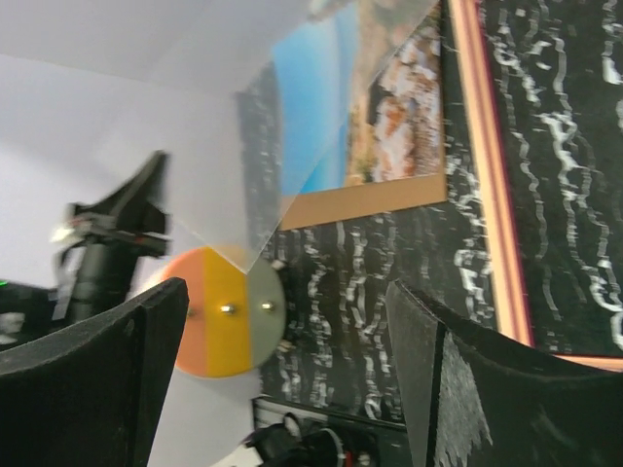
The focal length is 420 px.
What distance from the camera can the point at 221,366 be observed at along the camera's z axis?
27.87 inches

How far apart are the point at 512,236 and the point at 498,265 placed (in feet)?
0.105

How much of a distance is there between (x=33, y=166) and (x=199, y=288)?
16.72 inches

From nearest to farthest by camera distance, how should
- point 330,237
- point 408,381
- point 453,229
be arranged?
point 408,381 < point 453,229 < point 330,237

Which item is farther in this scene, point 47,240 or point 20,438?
point 47,240

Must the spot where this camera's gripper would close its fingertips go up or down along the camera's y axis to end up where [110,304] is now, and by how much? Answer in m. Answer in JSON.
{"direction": "down", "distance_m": 0.048}

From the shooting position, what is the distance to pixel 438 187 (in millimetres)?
519

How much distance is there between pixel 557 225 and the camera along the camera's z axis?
40.4 cm

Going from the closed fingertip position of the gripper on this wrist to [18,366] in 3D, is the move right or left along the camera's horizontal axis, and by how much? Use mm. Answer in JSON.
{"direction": "left", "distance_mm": 40}

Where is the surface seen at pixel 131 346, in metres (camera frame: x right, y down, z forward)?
(-0.043, 0.027, 0.101)

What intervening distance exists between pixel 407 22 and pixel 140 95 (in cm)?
65.1

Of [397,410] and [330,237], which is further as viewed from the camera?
[330,237]

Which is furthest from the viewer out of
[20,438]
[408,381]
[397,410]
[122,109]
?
[122,109]

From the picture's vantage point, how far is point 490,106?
0.461 meters

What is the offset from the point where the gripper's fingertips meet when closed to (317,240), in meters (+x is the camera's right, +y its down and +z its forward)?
(0.021, -0.006, 0.594)

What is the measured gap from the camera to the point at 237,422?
91.0 cm

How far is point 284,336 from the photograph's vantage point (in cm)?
83.2

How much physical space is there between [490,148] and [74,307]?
45.1 cm

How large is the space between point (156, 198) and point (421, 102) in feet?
1.148

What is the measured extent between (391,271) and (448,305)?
103 millimetres

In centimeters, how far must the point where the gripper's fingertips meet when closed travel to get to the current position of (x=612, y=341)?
35.2

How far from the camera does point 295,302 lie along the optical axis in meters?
0.804

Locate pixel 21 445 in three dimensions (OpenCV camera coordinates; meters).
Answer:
(-0.044, 0.032, 0.062)

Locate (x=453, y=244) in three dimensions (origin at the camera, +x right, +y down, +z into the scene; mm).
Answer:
(169, 13, 504)

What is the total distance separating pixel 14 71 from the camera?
0.825m

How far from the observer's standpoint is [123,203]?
0.378 meters

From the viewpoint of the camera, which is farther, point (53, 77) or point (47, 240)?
point (53, 77)
